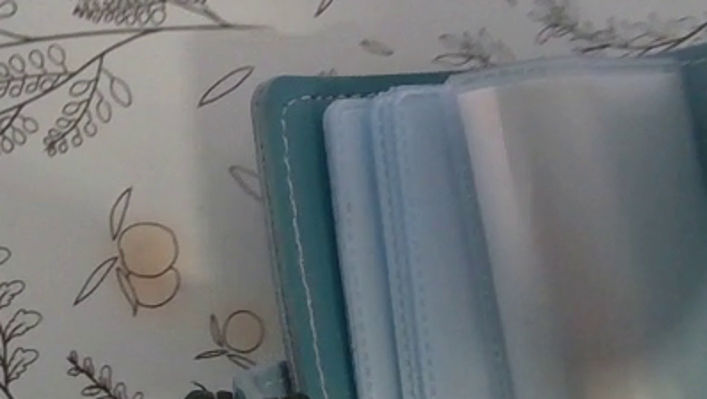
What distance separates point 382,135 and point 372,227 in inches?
0.53

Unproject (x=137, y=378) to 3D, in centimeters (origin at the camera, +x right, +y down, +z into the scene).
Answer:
(-3.4, 2.8, 11.8)

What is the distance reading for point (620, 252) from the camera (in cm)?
12.7

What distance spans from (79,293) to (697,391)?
10.0 centimetres

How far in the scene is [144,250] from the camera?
0.393ft

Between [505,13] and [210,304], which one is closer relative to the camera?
[210,304]

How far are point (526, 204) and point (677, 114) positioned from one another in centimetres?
3.4

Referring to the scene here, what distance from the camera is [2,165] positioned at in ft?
0.368

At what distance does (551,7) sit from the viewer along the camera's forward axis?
0.492 ft

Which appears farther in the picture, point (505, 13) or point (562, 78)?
point (505, 13)

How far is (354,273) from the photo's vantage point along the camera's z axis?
0.371 feet

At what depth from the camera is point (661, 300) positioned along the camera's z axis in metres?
0.131

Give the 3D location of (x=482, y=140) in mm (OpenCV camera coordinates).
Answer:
(19, -9, 118)

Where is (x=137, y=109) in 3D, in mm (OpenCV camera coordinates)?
(-35, -15, 120)

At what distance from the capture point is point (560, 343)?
4.79 inches

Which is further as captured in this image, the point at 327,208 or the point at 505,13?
the point at 505,13

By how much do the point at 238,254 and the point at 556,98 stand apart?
2.19 inches

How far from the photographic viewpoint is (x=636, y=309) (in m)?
0.128

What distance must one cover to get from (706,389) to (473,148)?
0.057 meters

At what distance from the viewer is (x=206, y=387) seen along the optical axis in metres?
0.122
